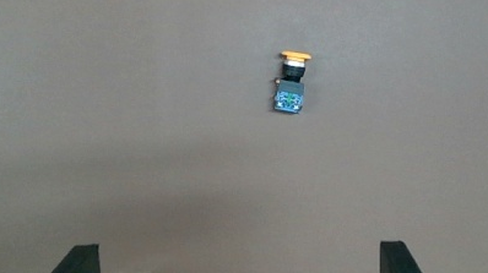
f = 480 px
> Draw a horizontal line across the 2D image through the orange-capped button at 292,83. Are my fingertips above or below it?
below
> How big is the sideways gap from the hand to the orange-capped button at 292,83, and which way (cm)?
4.2 cm to the right
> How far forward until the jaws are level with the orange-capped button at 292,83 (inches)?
17.4 in
